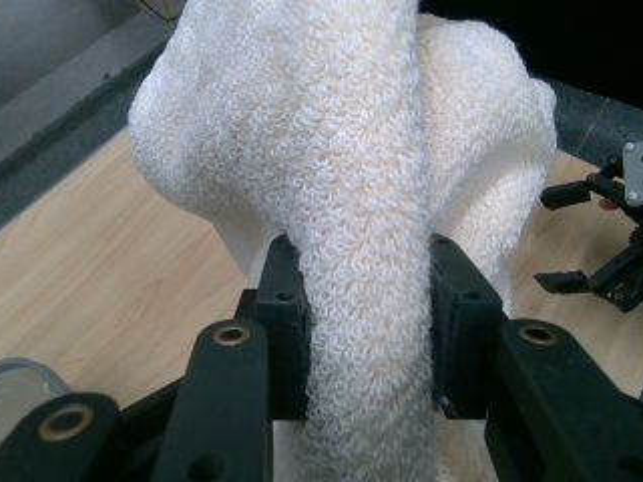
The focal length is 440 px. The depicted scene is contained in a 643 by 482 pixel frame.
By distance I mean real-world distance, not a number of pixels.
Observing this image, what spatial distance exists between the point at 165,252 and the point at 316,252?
1.298 feet

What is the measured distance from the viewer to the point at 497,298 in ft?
0.252

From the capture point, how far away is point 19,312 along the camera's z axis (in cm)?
42.0

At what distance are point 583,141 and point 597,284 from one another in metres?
1.141

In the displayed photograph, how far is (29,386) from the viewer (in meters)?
0.309

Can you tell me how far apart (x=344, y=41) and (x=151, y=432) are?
7.7 cm

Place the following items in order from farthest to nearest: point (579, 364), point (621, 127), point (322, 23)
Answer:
point (621, 127)
point (322, 23)
point (579, 364)

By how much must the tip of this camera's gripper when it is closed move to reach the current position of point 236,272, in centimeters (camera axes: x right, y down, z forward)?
(-9.3, 2.4, 32.1)

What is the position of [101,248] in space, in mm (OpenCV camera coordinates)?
(-230, 7, 452)

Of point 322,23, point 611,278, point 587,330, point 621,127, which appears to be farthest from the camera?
point 621,127

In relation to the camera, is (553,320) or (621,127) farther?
(621,127)

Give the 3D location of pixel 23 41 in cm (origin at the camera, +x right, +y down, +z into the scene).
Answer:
(-107.9, -72.3, 154.9)

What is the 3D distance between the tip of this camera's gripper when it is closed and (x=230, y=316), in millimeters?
319

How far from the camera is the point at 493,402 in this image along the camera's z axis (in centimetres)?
7.5

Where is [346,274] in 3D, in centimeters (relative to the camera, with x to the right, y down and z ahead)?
(0.5, 0.6, 8.3)

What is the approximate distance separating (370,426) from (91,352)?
396 millimetres

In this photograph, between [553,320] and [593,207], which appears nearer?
[553,320]

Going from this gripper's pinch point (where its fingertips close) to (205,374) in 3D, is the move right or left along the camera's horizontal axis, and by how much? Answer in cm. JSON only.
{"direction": "left", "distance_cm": 2.5}

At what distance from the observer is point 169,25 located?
1573 millimetres

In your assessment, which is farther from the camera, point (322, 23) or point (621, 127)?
point (621, 127)

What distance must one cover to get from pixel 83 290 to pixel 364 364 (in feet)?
1.403

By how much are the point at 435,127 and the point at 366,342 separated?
0.163 feet

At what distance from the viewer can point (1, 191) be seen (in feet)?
4.063

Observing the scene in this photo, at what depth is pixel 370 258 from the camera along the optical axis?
82mm

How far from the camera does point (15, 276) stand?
1.440 feet

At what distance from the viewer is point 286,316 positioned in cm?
7.7

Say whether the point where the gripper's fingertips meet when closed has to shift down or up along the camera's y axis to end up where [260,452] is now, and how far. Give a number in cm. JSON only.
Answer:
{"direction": "down", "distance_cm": 1.7}
